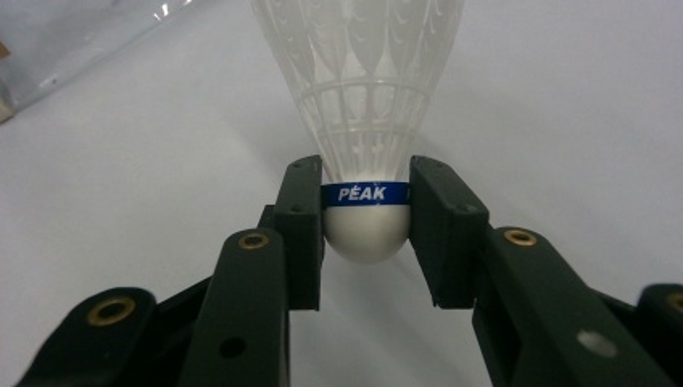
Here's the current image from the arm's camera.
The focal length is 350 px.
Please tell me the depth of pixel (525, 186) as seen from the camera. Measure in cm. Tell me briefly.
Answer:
I'd say 14.3 centimetres.
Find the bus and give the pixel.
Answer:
I can't tell, because I don't see any bus.
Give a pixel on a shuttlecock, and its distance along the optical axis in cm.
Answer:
(363, 121), 9.9 centimetres
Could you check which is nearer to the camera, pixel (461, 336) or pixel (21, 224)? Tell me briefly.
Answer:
Pixel (461, 336), it seems.
